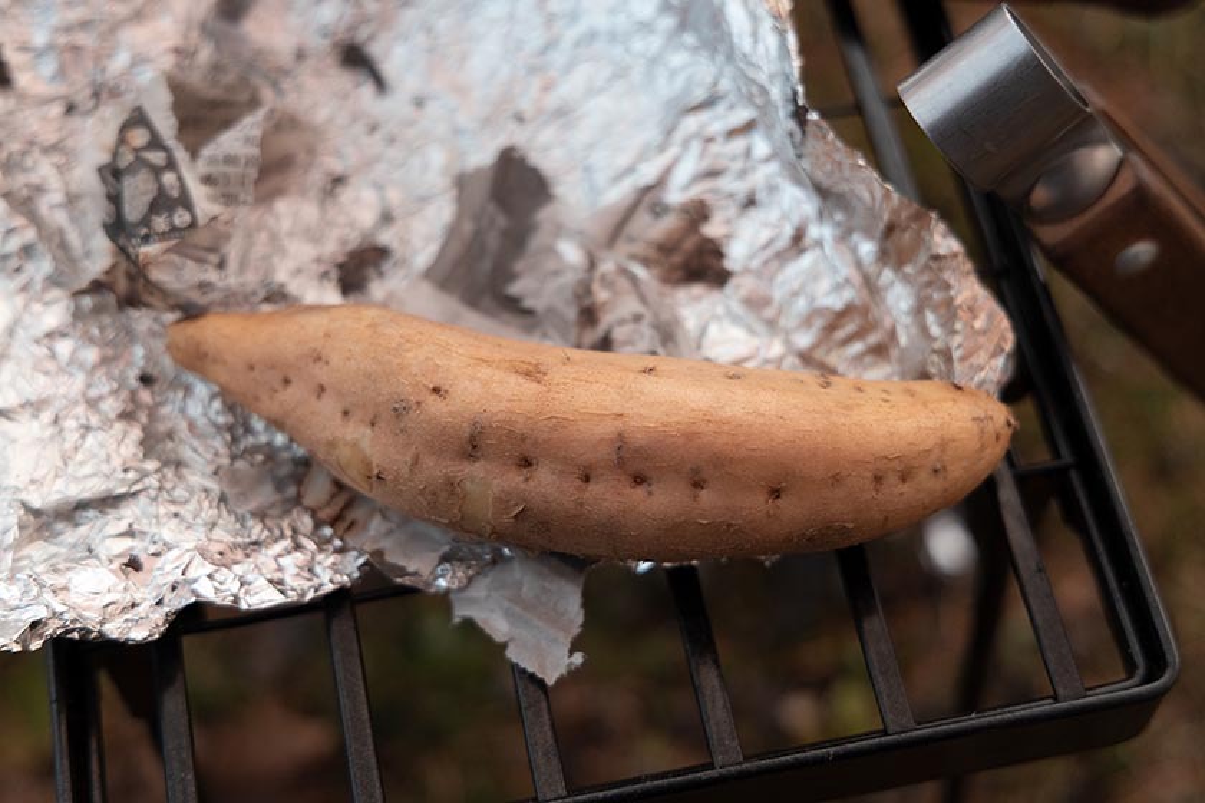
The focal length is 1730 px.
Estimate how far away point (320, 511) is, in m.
0.398
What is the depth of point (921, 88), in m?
0.376
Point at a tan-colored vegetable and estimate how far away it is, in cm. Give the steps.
Position in the image: (598, 438)
Edges: (174, 357), (977, 483)
Span in the image = √((977 - 174)² + (483 - 357)²) = 813 px
Actual span ≈ 17.5 cm
Depth = focal length × actual span / span in the image = 1730 × 17.5 / 813 = 37.2 cm
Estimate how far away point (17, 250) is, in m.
0.407
